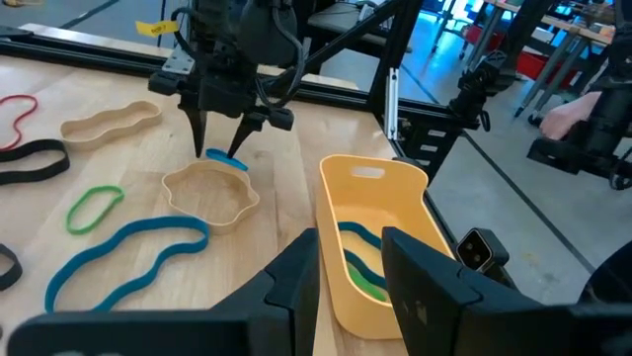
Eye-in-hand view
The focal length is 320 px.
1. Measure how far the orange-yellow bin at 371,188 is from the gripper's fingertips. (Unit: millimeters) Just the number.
319
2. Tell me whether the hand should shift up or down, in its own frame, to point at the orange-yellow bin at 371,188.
down
